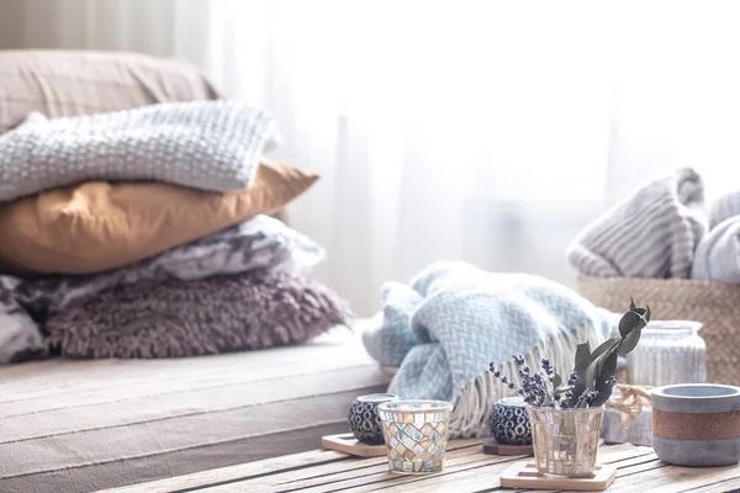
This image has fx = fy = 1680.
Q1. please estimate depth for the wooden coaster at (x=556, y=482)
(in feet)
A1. 5.7

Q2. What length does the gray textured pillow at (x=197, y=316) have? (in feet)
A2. 1.4

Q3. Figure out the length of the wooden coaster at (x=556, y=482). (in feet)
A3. 0.4

